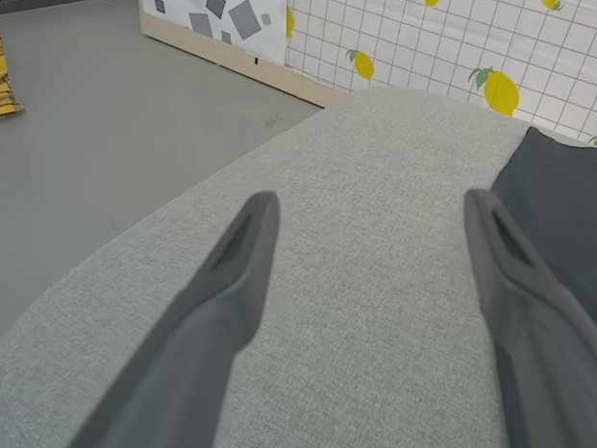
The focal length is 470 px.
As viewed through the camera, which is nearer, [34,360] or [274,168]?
[34,360]

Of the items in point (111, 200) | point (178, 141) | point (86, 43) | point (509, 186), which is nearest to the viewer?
point (509, 186)

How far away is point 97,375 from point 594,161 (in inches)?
17.12

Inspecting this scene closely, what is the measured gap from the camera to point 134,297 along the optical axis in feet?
0.98

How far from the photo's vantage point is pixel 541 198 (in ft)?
1.22

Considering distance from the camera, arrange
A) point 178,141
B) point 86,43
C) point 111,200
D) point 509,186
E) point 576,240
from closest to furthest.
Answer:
point 576,240
point 509,186
point 111,200
point 178,141
point 86,43

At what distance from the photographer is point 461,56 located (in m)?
0.98

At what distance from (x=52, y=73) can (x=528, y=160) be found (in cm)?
136.5

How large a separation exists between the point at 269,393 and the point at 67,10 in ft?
6.19

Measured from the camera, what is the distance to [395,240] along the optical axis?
0.34 metres

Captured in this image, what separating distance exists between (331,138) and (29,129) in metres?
0.98

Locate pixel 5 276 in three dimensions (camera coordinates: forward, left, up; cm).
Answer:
(81.9, 47.1, -8.1)

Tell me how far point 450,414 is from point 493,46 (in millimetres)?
902

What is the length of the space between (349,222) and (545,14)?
784 millimetres

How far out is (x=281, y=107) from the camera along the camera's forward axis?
1305mm

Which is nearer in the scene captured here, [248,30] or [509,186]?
[509,186]

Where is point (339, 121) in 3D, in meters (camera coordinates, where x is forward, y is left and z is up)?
(0.488, -0.042, 0.109)

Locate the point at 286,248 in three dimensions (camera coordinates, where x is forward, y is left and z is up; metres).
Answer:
(0.330, 0.008, -0.016)

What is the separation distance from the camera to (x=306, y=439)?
241 millimetres

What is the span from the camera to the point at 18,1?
1.62 m

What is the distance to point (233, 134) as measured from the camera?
1.19m

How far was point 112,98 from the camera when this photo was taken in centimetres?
128.5

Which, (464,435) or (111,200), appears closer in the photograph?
(464,435)
